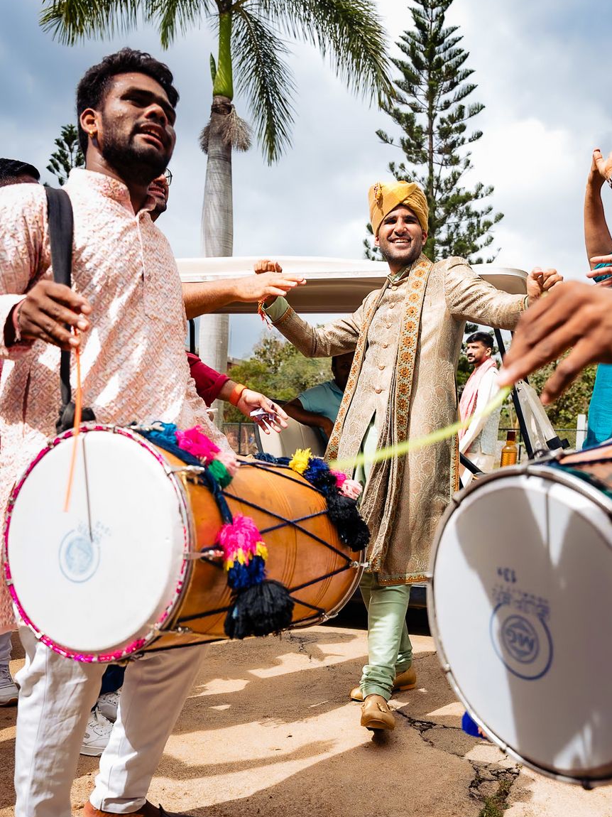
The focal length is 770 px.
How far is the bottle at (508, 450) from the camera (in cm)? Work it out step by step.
Endpoints: (511, 429), (508, 466)
True size ≈ 38.1 cm
Size in pixels = √((511 − 508)² + (466 − 429)²) = 37 px
Distance = focal length × true size / size in pixels = 770 × 38.1 / 37 = 792.9 cm
